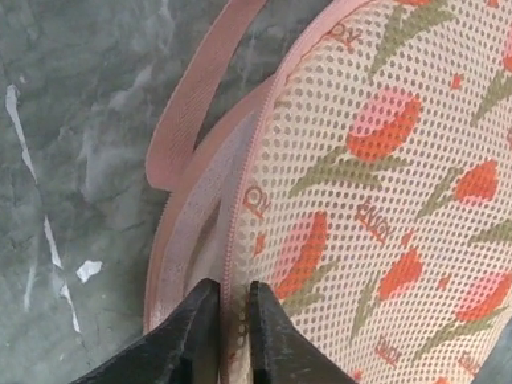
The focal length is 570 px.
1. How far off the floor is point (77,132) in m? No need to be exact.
about 0.00 m
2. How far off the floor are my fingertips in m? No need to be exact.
about 0.06 m
